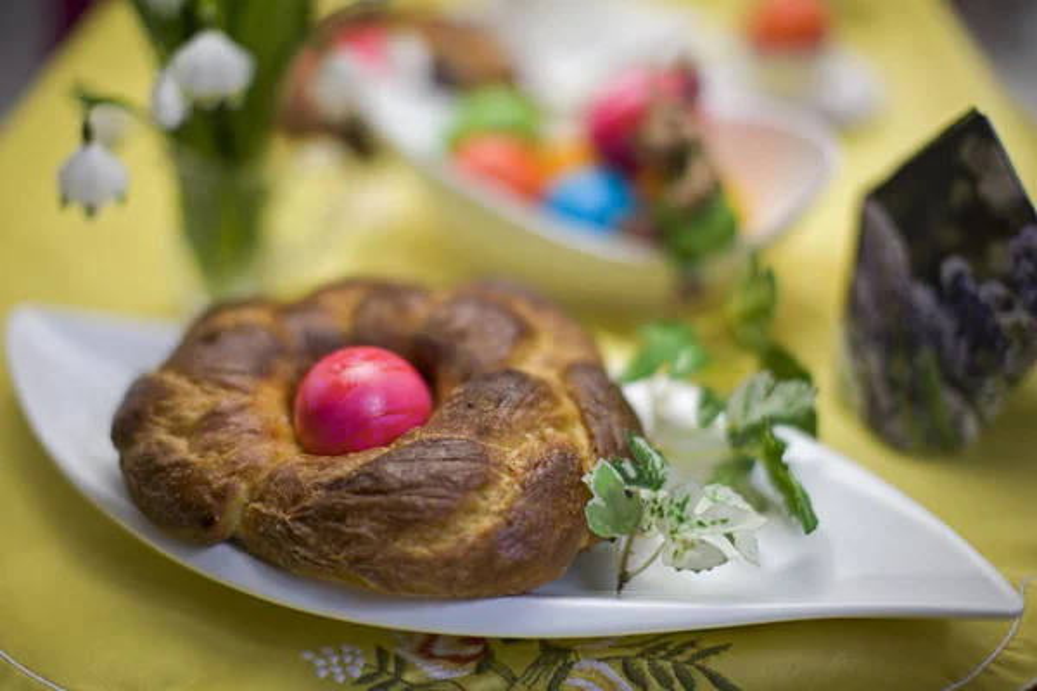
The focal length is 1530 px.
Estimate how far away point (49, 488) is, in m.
0.633
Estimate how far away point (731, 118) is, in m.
0.825
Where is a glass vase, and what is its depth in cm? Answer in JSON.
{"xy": [223, 221], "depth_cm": 75.4}
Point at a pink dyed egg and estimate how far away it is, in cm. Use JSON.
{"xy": [360, 401], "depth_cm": 57.3}
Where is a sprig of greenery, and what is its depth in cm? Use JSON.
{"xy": [668, 512], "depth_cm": 54.9}
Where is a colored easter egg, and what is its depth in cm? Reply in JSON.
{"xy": [633, 107], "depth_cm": 78.7}
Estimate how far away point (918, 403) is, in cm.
65.2
